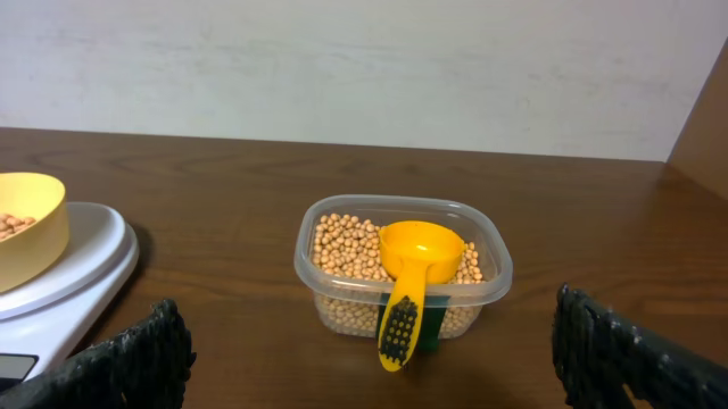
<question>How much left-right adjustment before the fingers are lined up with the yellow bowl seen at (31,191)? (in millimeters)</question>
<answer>left: 278</answer>
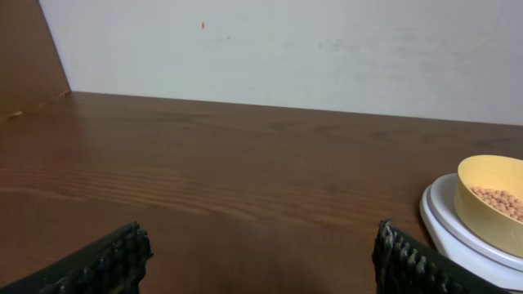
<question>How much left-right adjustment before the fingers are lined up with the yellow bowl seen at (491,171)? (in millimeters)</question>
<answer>right: 263</answer>
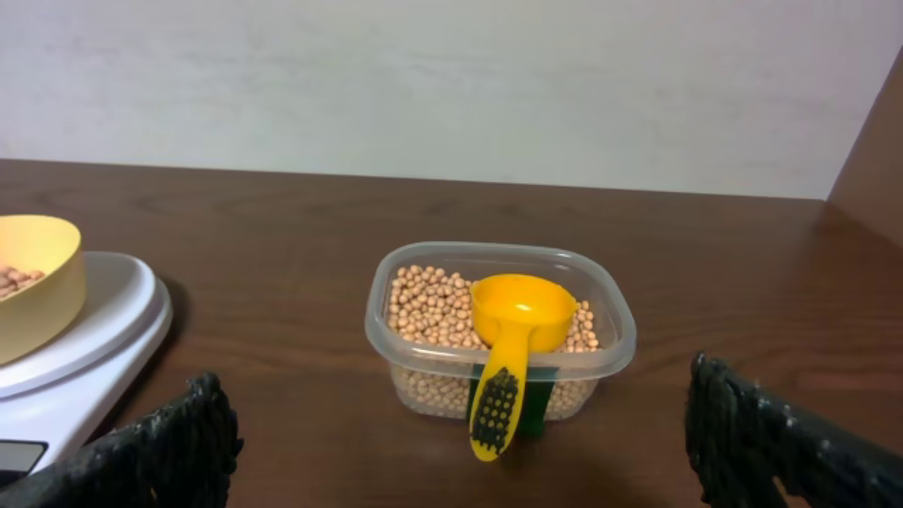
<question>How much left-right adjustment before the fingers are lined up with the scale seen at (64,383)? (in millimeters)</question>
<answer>left: 228</answer>
